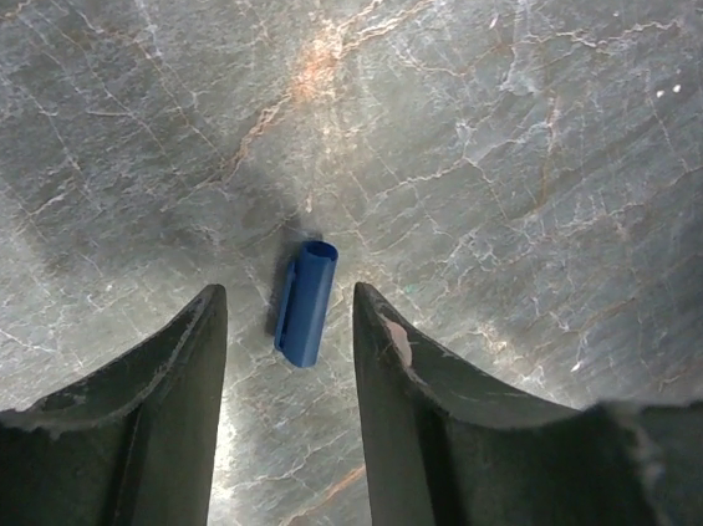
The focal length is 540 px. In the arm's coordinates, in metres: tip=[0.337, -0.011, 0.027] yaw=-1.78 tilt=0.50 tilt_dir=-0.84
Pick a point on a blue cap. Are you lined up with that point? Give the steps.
Blue cap: at (306, 302)
Where the gripper would land: (272, 266)
Error right in the picture: about 0.008 m
Error up in the picture: about -0.010 m
Picture right, in the arm's axes = (cos(yaw), sin(yaw)) = (cos(-1.78), sin(-1.78)) = (-0.208, -0.978)
Picture up, in the arm's axes = (-sin(yaw), cos(yaw)) = (0.978, -0.208)
Move = error right * picture right + error up * picture up = 0.008 * (-0.208, -0.978) + (-0.010) * (0.978, -0.208) = (-0.011, -0.006) m
Goal = tip + move = (0.337, -0.011) + (-0.011, -0.006) = (0.326, -0.017) m
Length of the move = sqrt((-0.011)^2 + (-0.006)^2) = 0.013 m
Lined up (within 0.02 m)? 0.013 < 0.02, so yes
